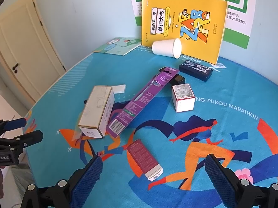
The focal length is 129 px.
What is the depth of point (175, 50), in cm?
37.0
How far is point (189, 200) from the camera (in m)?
0.18
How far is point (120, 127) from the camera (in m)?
0.26
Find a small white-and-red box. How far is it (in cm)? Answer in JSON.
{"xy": [183, 97], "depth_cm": 24.6}
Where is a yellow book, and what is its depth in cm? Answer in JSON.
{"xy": [184, 26], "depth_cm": 34.5}
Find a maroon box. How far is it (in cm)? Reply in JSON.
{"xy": [144, 159], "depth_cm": 20.0}
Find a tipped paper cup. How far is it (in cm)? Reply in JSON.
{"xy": [167, 47], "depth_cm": 36.6}
